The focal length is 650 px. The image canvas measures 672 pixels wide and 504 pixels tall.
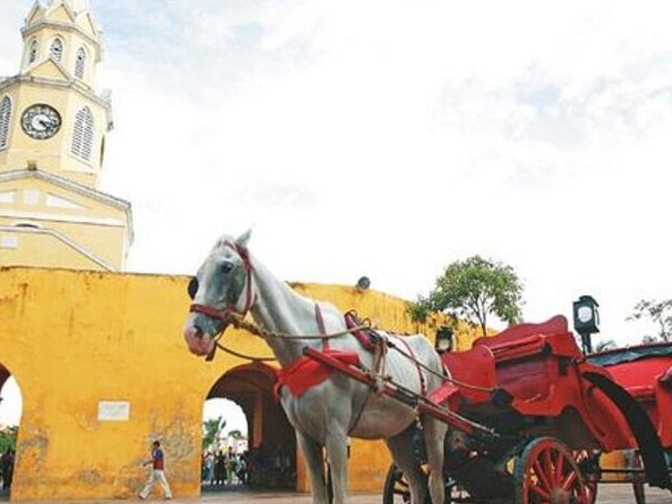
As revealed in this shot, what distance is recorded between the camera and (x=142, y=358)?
47.9 ft

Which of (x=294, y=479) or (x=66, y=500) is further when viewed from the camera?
(x=294, y=479)

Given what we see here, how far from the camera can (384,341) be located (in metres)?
4.58

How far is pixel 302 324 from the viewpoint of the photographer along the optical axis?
4.32 meters

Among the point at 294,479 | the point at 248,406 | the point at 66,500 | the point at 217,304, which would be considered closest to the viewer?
the point at 217,304

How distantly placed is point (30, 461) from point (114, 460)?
5.45 ft

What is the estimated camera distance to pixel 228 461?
97.2ft

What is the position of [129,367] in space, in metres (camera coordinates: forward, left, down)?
(14.51, 4.61, 2.60)

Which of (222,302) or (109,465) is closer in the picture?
(222,302)

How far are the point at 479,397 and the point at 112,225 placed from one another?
28116 mm

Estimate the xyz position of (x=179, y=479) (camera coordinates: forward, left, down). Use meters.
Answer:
(14.19, 3.41, 4.98)

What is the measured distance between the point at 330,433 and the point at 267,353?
434 inches

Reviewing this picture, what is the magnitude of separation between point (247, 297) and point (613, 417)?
3313 millimetres

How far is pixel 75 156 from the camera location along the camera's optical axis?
108 ft

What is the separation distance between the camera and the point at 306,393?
4.03 metres

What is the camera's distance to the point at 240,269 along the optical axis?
406cm

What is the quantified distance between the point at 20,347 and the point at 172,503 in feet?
16.0

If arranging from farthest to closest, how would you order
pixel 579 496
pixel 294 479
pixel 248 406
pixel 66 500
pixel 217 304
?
pixel 248 406
pixel 294 479
pixel 66 500
pixel 579 496
pixel 217 304

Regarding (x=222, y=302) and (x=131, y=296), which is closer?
(x=222, y=302)

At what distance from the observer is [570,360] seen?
5.17 metres

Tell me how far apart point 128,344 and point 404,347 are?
11.0 m

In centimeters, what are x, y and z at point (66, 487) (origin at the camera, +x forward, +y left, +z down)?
(1363, 565, 493)

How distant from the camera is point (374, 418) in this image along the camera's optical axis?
4.40m
